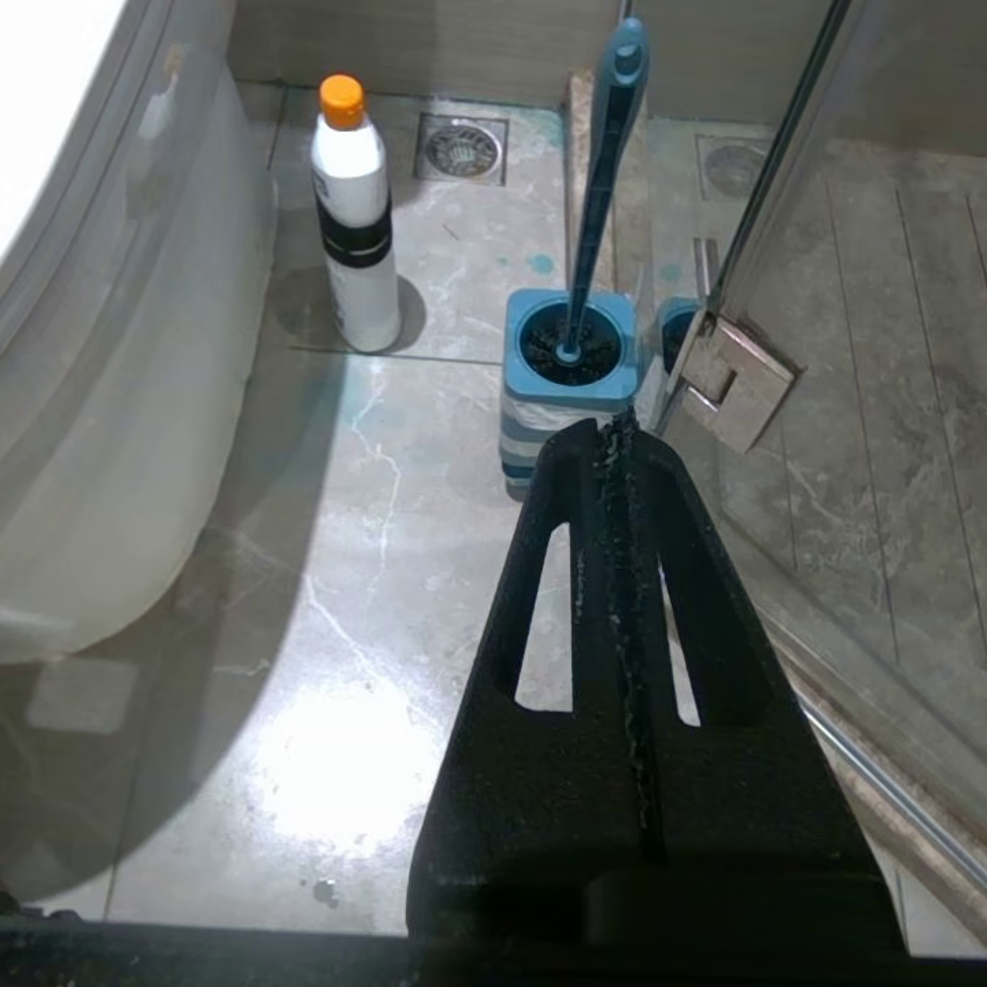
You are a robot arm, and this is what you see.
[INFO] the white bottle depth: 64 centimetres
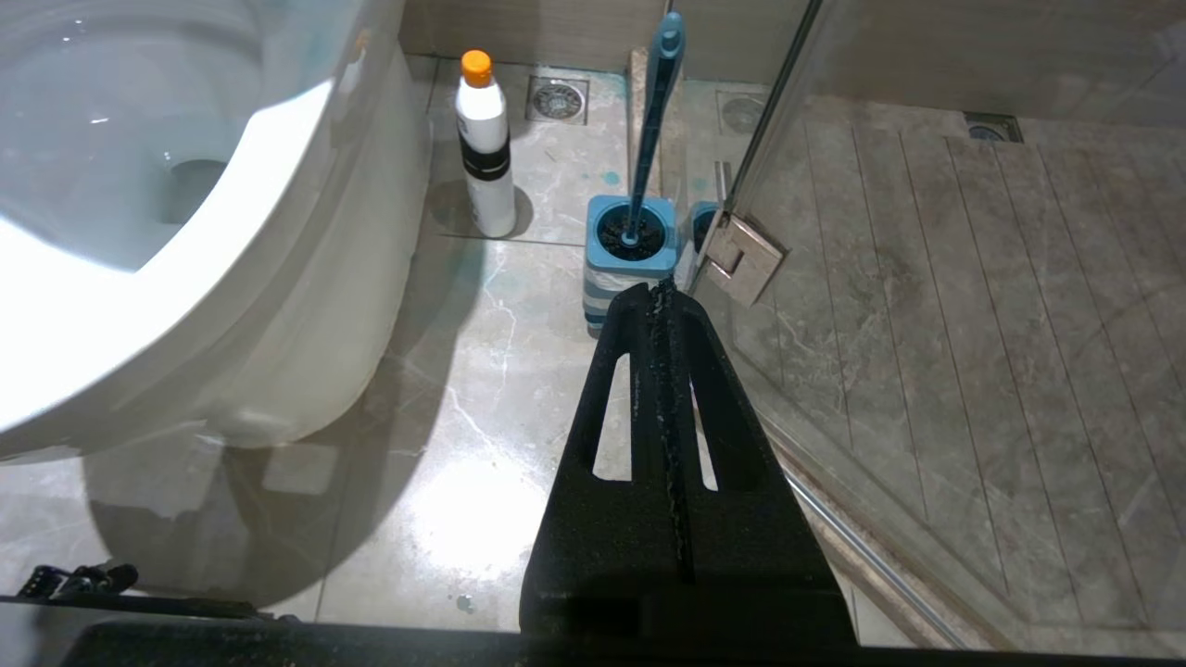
[INFO] the white bottle depth: 65 centimetres
